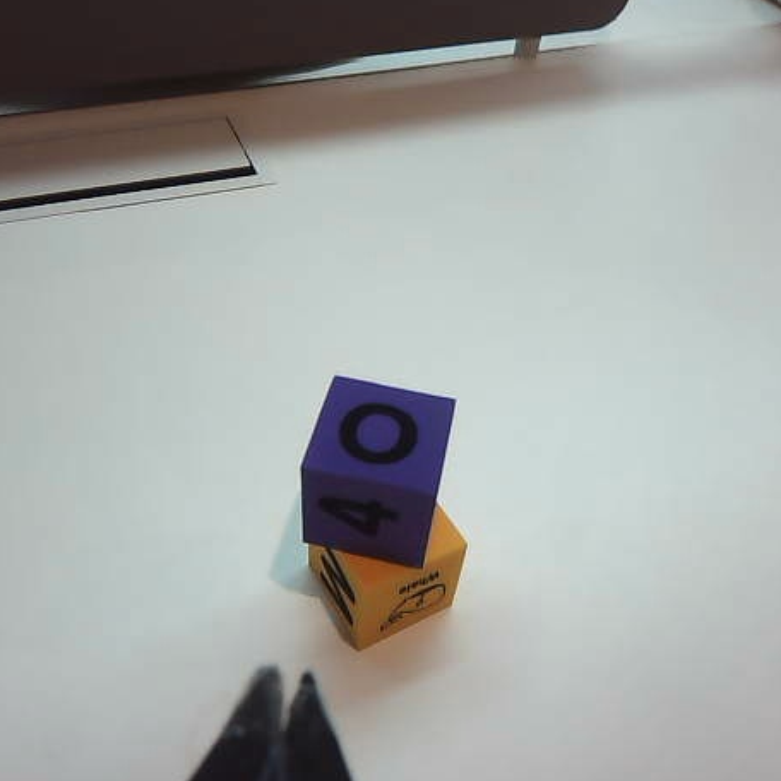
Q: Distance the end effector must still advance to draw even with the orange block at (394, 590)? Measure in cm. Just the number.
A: 17.6
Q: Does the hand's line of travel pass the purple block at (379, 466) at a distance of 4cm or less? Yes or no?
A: no
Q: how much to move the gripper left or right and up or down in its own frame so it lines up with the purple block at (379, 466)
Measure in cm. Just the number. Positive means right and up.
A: (1.3, -8.4)
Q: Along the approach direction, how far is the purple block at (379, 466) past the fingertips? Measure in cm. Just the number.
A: 17.3
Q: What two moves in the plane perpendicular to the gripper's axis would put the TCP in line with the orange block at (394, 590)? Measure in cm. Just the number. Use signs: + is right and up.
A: (2.0, -14.7)
